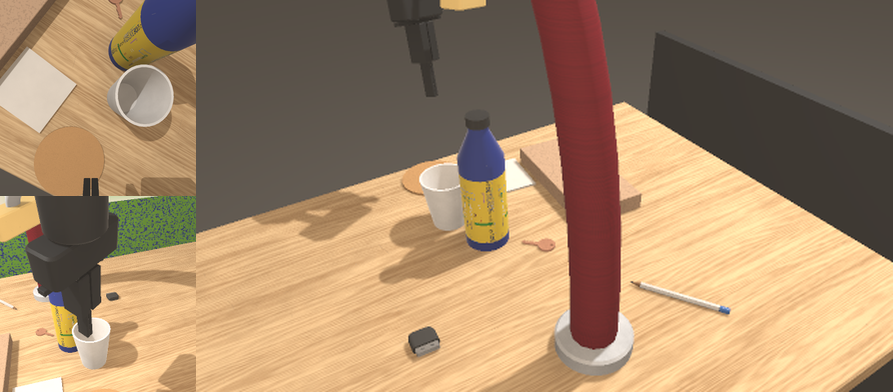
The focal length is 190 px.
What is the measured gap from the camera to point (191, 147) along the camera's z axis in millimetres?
317

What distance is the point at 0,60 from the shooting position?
0.786 ft

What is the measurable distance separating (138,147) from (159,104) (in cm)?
8.8

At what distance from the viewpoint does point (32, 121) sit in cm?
26.5

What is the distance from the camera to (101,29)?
292mm

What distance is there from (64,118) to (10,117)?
0.239 feet

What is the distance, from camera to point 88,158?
0.914 ft

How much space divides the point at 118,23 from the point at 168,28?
155 mm

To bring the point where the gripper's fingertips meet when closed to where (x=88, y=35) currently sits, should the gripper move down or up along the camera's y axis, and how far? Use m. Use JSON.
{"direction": "up", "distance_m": 0.152}

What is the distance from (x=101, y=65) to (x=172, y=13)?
152mm

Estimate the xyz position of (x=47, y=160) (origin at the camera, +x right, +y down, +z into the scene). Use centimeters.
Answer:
(-7.0, 8.6, 26.7)

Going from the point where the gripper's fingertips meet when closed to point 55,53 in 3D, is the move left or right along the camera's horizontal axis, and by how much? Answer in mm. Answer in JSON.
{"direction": "left", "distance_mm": 56}

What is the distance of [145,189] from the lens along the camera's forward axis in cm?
29.9

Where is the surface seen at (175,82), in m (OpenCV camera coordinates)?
(0.124, -0.025, 0.315)

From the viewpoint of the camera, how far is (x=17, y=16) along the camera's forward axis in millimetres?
243

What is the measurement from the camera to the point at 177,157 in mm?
311

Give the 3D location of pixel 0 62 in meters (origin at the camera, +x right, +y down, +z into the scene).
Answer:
(-0.123, -0.045, 0.244)

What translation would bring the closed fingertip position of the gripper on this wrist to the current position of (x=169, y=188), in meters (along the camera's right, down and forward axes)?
(0.116, 0.082, 0.180)

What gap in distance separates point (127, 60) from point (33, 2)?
141mm

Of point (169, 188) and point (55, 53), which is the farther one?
point (169, 188)

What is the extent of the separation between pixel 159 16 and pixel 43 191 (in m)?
0.983

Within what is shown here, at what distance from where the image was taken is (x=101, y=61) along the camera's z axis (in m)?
0.291
